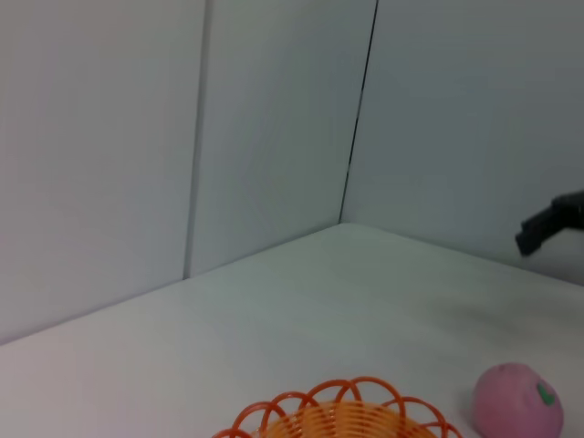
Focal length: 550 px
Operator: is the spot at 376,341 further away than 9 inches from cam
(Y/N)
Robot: Y
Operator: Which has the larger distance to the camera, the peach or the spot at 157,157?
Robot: The spot at 157,157 is more distant.
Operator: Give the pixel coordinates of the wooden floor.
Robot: I don't see a wooden floor.
